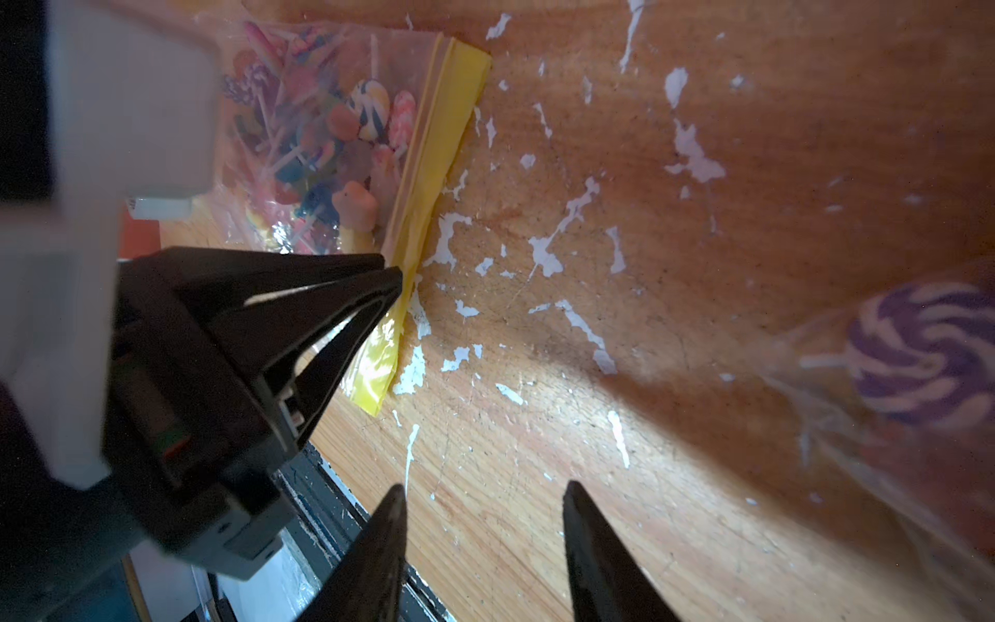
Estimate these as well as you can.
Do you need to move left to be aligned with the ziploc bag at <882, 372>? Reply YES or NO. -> NO.
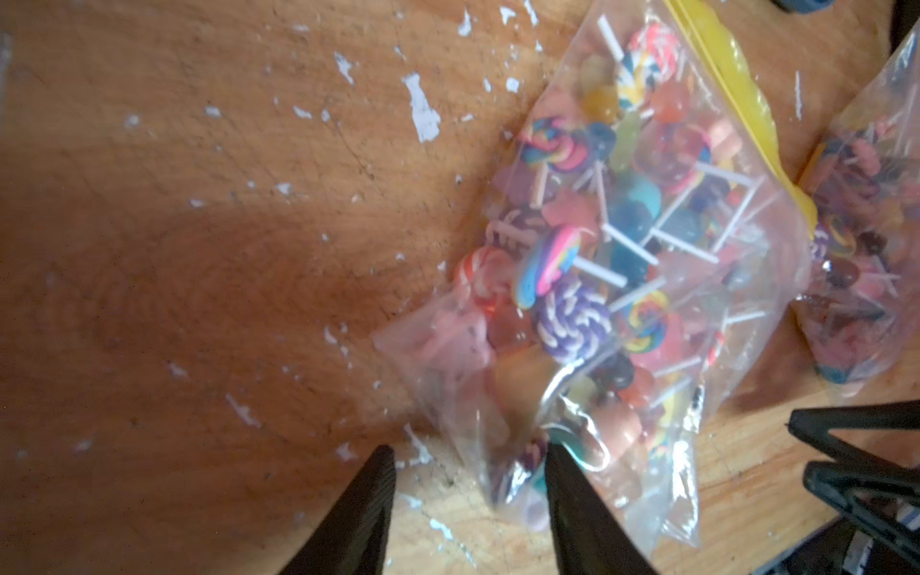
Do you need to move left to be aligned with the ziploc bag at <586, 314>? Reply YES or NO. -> NO.
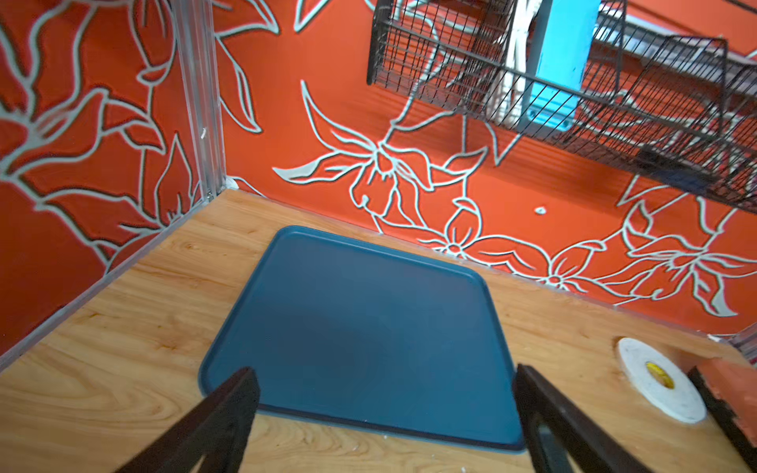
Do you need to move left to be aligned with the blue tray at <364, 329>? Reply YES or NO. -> YES.
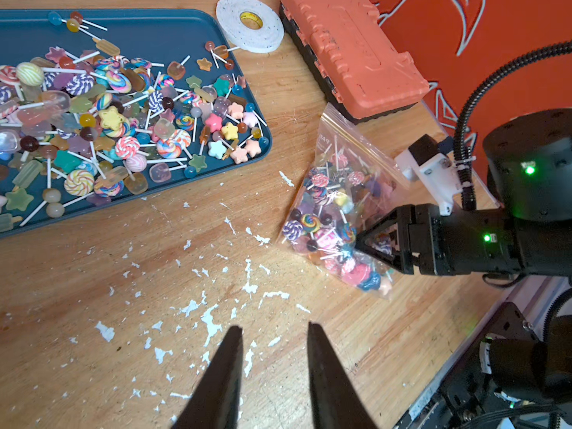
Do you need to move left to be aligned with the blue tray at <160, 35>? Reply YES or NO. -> YES.
